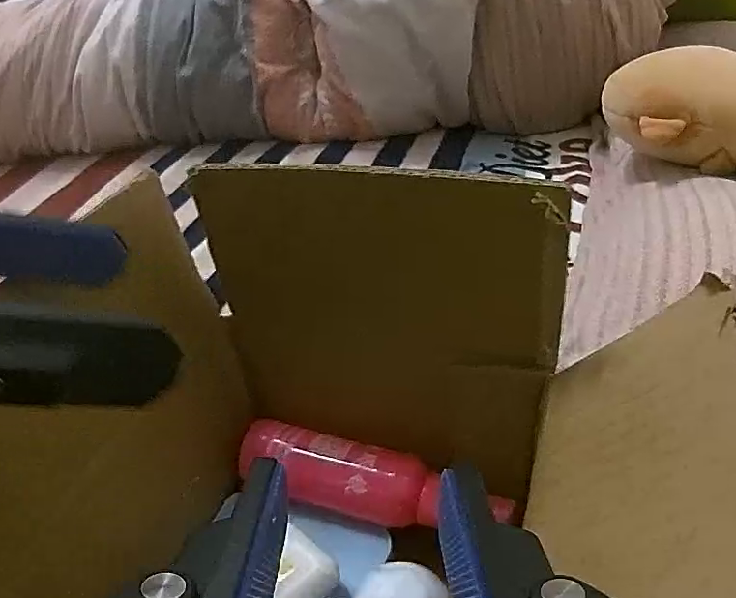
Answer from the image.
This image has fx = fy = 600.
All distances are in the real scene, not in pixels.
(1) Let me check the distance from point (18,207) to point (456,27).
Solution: 545 mm
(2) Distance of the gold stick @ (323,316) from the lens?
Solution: Gold stick not found
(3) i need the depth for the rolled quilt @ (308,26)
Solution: 614 mm
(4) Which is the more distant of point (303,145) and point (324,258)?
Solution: Point (303,145)
